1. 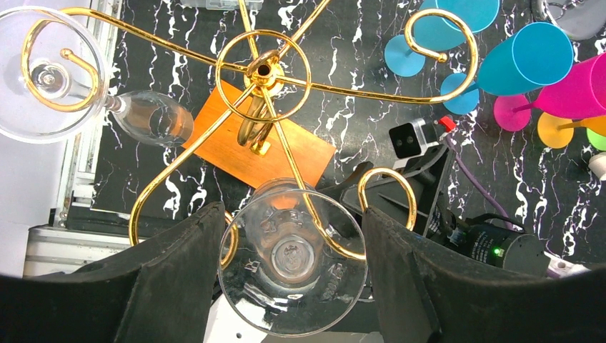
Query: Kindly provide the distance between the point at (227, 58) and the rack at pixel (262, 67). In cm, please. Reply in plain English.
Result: Approximately 35.3 centimetres.
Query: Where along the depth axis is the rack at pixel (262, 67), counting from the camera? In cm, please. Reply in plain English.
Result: Somewhere near 17.9 centimetres.
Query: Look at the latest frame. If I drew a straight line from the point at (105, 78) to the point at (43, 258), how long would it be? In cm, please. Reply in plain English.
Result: Straight line: 44.1 centimetres.
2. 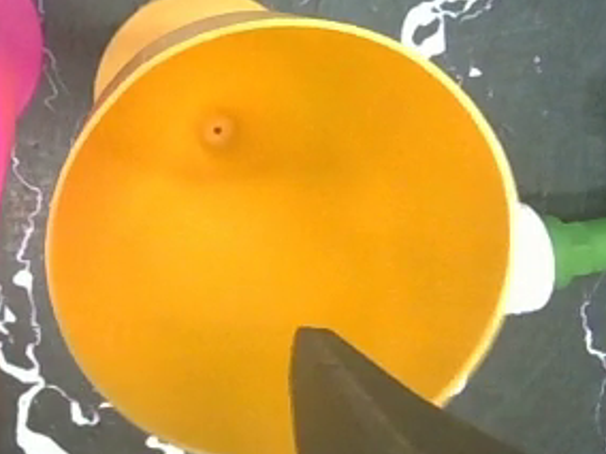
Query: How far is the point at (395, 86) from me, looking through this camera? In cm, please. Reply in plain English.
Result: Maybe 17.2 centimetres.
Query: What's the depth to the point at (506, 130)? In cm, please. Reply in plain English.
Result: The depth is 34.3 centimetres.
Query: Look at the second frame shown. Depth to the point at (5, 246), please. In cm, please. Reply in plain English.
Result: Roughly 31.8 centimetres from the viewpoint.
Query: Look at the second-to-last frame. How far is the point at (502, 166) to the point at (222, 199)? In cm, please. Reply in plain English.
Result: Straight line: 49.6 centimetres.
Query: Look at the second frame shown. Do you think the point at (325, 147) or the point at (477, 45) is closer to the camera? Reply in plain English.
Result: Looks like the point at (325, 147).
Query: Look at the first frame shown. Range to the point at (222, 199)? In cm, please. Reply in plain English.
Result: Its depth is about 49.0 centimetres.
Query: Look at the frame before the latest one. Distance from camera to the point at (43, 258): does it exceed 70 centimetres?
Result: No
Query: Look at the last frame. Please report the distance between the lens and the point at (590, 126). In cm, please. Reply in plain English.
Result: That's 34.9 centimetres.
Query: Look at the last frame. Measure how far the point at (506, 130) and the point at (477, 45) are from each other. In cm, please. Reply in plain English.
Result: Roughly 3.3 centimetres.
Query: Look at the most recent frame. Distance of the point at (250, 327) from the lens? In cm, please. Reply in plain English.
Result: That's 20.9 centimetres.
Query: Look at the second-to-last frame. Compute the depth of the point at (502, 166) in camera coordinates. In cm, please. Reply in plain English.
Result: About 55.2 centimetres.
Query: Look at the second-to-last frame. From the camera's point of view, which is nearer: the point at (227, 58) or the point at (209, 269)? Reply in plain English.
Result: The nearer one is the point at (209, 269).
